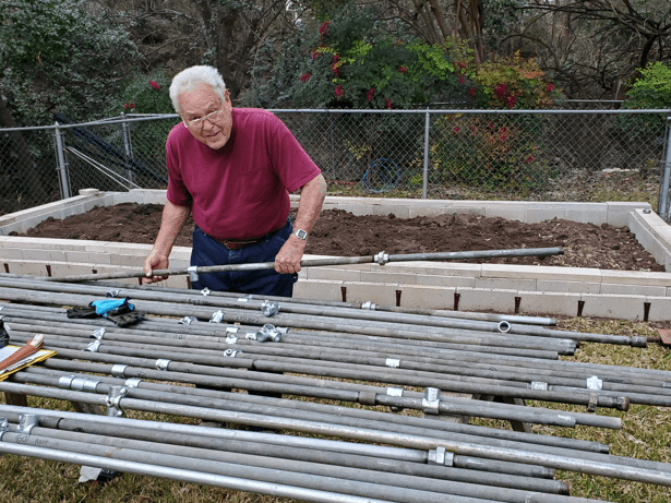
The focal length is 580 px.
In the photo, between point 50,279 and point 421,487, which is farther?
point 50,279

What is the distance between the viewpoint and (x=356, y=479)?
1540 millimetres

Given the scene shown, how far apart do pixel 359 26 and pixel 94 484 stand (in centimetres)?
916

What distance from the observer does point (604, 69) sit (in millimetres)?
13840

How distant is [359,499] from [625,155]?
36.9 ft

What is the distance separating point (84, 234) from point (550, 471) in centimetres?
595

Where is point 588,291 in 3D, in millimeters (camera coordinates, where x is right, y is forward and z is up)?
(1988, 4640, -319)

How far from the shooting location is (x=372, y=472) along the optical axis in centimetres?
156

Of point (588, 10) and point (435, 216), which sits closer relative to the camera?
point (435, 216)

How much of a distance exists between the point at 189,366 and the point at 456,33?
11.7 m

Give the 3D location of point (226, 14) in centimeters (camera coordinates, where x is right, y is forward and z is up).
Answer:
(-225, 1208, 486)

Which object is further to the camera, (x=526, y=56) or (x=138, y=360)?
(x=526, y=56)

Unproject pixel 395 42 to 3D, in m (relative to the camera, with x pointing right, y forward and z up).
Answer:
(1.22, 12.07, 4.27)

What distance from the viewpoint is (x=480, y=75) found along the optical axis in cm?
1002

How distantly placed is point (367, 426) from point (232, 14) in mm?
12026

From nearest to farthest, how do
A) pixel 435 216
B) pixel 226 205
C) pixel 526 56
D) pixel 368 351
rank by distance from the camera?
pixel 368 351 < pixel 226 205 < pixel 435 216 < pixel 526 56

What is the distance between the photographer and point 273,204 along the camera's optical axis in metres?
3.14

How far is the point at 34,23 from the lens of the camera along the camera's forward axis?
31.6ft

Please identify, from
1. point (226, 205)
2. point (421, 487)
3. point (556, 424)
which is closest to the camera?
point (421, 487)

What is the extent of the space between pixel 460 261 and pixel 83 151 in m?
7.45

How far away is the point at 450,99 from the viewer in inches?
424

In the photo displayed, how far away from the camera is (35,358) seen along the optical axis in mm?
2274

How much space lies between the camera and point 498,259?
18.3 feet
